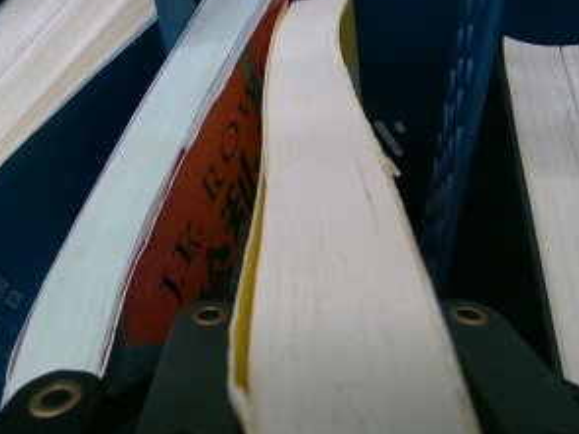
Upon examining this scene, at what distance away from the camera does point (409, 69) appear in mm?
208

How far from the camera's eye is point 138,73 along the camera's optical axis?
0.13 m

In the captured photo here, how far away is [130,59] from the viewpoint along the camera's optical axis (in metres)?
0.13

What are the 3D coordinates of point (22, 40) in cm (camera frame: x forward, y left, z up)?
(13.3, 8.6, 5.7)

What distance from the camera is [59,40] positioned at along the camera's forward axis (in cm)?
13.0

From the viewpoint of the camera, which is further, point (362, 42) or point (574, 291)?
point (362, 42)

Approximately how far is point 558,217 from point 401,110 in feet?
0.44

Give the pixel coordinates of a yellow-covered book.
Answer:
[332,279]

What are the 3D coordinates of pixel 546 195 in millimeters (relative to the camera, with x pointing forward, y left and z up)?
(113, -67, 6)

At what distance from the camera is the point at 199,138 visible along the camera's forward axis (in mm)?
89

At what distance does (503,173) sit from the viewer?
12.6cm

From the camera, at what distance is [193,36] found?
0.400ft

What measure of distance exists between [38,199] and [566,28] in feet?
0.66

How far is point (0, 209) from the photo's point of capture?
10.3 cm

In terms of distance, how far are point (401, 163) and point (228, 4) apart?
0.17 m

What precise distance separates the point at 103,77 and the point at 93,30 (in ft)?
0.07

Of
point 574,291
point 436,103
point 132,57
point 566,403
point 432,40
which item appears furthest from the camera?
point 436,103

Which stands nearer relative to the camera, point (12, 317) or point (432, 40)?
point (12, 317)
